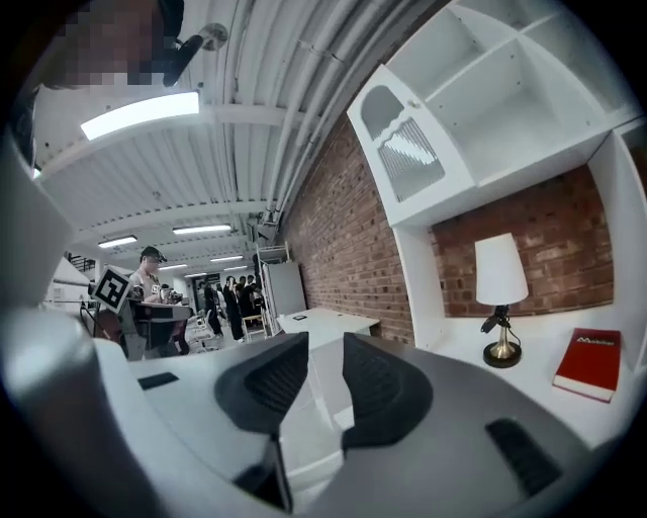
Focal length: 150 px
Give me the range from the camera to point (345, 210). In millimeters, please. 1282 mm or so.
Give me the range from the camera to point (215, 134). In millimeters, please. 1252 mm or so.
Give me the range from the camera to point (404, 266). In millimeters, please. 495 mm or so.
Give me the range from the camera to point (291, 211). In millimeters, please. 2766 mm or so.
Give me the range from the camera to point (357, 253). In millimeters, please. 1216 mm or so.
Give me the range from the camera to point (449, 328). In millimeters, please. 530 mm or so.
